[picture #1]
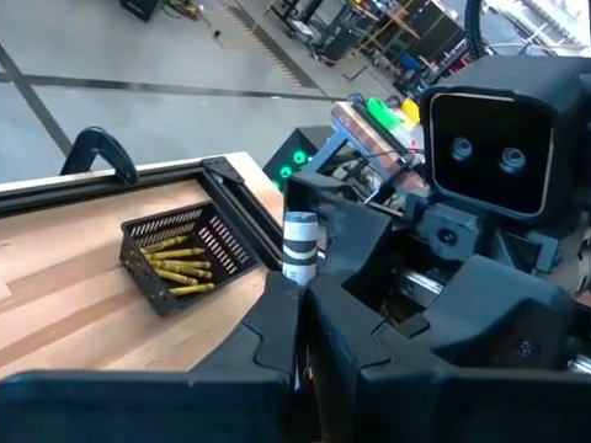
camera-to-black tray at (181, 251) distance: 49.5 cm
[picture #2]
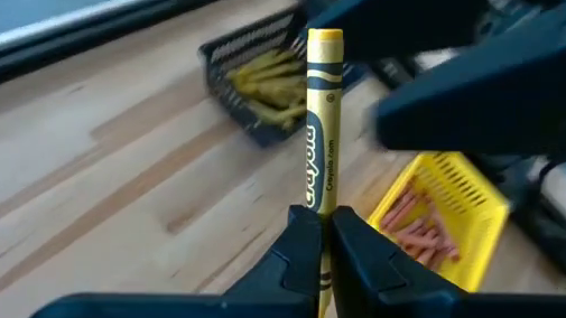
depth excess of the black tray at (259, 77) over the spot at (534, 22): 31.4 cm
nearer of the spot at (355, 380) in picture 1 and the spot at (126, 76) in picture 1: The spot at (355, 380) in picture 1
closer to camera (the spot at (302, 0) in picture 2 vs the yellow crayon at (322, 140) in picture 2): The yellow crayon at (322, 140) in picture 2
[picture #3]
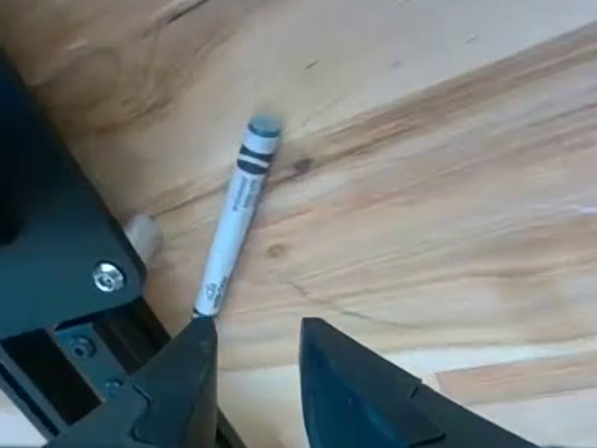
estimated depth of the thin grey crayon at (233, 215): 14.9 cm
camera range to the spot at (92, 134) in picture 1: 49.2 cm
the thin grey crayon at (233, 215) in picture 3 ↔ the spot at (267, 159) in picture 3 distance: 2.0 cm
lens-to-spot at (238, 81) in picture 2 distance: 37.5 cm
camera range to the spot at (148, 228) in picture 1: 44.7 cm
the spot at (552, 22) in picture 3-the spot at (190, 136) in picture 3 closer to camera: The spot at (552, 22) in picture 3
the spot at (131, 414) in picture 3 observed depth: 6.2 cm
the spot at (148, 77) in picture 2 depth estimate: 34.8 cm
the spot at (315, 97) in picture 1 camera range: 472.1 cm
